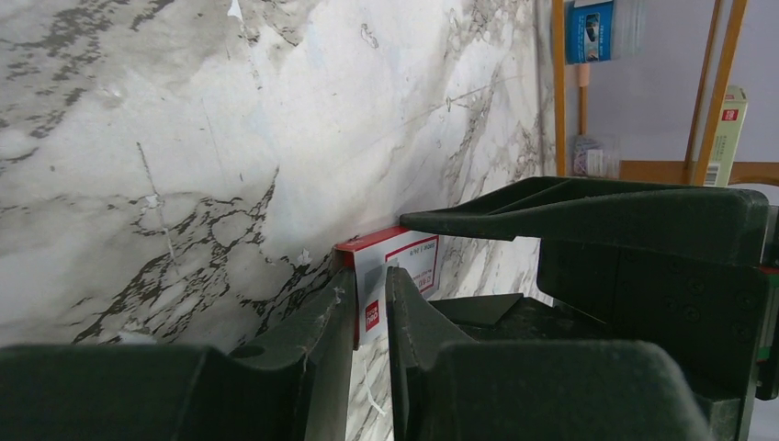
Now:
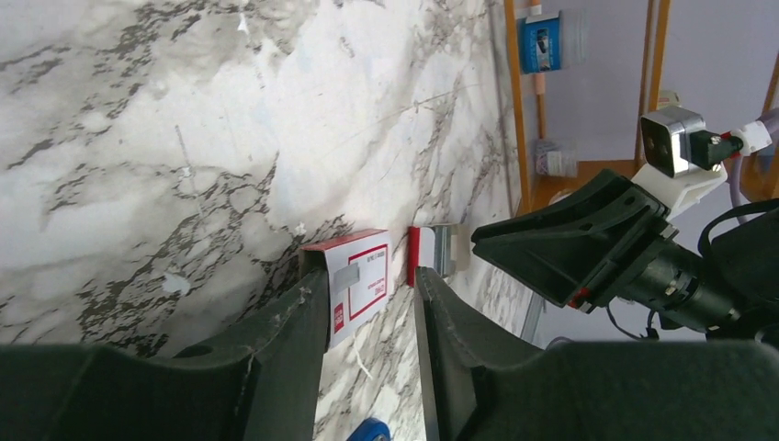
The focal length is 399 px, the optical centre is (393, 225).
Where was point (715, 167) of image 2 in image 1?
out of view
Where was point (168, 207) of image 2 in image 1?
[125, 248]
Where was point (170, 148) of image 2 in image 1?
[128, 172]
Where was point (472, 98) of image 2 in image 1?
[510, 92]
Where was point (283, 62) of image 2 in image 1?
[288, 55]
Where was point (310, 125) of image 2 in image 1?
[321, 132]
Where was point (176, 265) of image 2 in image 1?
[137, 321]
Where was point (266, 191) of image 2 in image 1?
[262, 217]
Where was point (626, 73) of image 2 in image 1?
[682, 64]
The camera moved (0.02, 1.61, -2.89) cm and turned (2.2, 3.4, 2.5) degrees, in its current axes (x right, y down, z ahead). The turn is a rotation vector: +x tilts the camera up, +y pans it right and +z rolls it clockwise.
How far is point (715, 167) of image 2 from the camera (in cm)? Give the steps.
In image 1: out of view, so can't triangulate
Estimated depth ≈ 26.6 cm
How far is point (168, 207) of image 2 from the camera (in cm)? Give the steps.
In image 1: (125, 248)
Lens distortion: small
Corrected for the turn = (125, 248) rotated by (-2.2, -3.4, -2.5) degrees = (90, 278)
Shift in x = 90 - 168 = -78 px
Pixels from centre = 90 - 393 = -303 px
Depth = (focal length × move right - pixels from centre × move ahead) / shift = (399 × 0.02 - (-303) × (-2.89)) / (-78) = (7.98 - 875.67) / (-78) = -867.69 / (-78) = 11.1 cm
